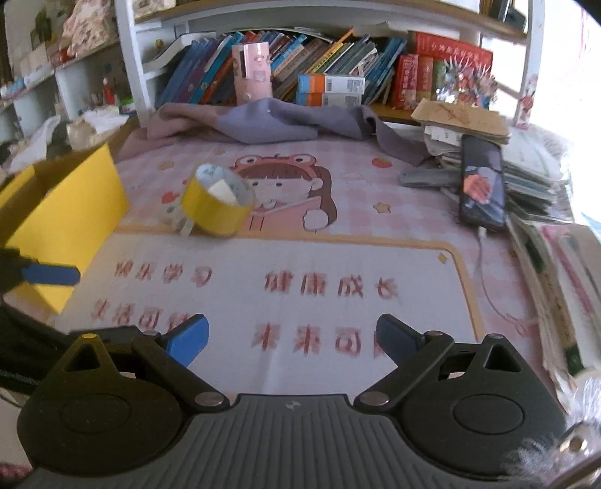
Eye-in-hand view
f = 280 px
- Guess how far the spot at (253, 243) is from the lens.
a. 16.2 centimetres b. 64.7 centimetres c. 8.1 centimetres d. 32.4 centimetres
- d
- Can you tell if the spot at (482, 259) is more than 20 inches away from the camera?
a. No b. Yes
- a
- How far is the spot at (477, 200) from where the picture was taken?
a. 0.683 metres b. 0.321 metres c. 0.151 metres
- b
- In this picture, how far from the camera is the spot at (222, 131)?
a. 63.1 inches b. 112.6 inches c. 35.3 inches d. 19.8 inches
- d
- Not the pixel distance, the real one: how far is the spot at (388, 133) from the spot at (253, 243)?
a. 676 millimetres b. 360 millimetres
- b
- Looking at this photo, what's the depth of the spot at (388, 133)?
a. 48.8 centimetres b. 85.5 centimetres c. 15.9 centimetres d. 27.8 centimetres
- a
